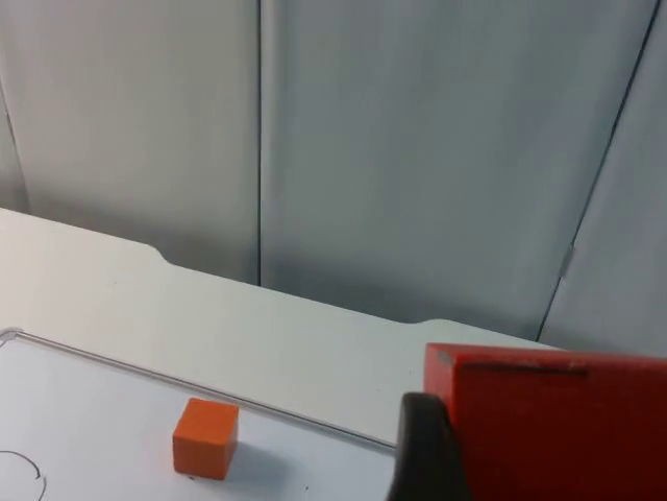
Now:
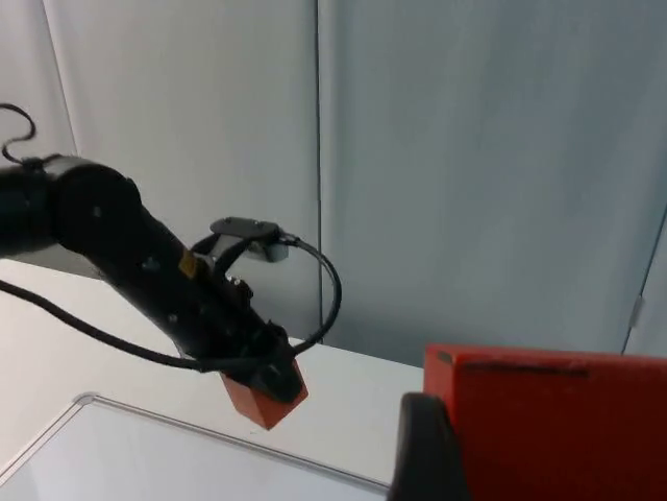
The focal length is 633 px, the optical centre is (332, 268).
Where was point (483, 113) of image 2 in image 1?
[431, 55]
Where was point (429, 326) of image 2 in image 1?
[369, 271]
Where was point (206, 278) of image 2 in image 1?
moved
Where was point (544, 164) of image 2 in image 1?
[489, 112]
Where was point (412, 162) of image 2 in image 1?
[358, 103]
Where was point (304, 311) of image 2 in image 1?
[242, 249]
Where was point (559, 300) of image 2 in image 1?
[495, 249]
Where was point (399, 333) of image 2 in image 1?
[340, 278]
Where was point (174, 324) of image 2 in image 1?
moved
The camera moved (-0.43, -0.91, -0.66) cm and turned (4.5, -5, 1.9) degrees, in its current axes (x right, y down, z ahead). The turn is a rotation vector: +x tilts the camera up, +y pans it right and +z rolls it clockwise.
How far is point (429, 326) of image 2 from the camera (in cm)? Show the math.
In image 1: (369, 271)
Lens distortion: small
Without the rotation = (369, 271) rotated by (-4.5, 5, -1.9) degrees = (426, 319)
Disparity in y = 319 - 326 = -7 px, too small to triangulate
Depth by eye ~ 86.6 cm
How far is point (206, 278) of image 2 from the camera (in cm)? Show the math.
In image 1: it moved, so can't triangulate
Depth by eye ~ 45.0 cm
